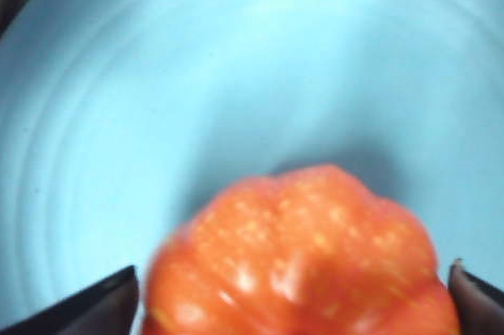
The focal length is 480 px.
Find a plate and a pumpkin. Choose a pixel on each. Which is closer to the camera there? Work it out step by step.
Plate: pixel (264, 60), depth ≈ 16.4 cm
Pumpkin: pixel (303, 251), depth ≈ 10.7 cm
Comparison: 10.7 < 16.4
Answer: pumpkin
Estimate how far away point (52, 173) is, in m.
0.155
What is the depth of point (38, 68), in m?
0.145
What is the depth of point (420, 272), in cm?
10.9
